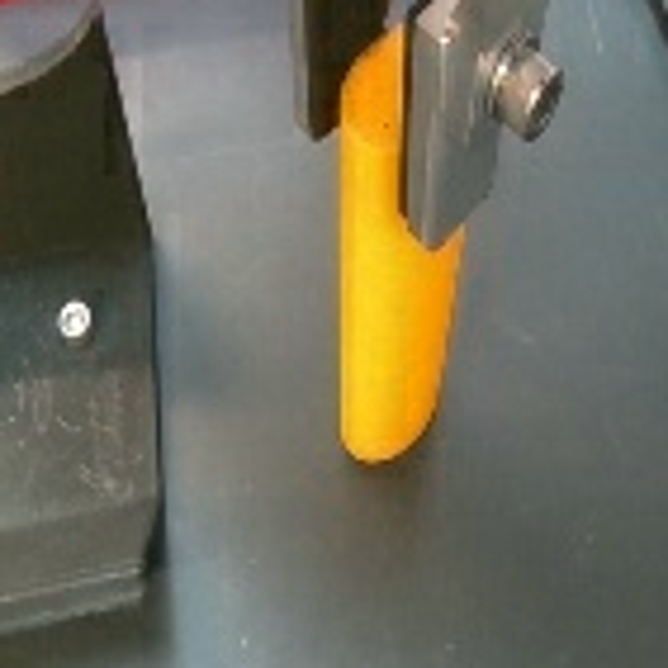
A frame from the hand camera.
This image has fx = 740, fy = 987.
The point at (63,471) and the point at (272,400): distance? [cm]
Going straight from the point at (63,471) to the point at (272,400) covers 6.1 cm.
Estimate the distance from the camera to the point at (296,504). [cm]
Along the camera's viewing axis, the point at (296,504) is 21.6 cm out.
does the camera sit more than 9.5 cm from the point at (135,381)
Yes
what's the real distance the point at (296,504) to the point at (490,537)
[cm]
The distance from the point at (296,504) to the point at (490,537) is 5.6 cm.
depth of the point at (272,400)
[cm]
The camera is separated from the point at (272,400) by 22.9 cm.
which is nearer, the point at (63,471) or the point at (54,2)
Of the point at (63,471) and the point at (54,2), the shallower in depth is the point at (63,471).
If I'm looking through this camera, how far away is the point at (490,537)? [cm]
The point at (490,537) is at a depth of 21.3 cm.
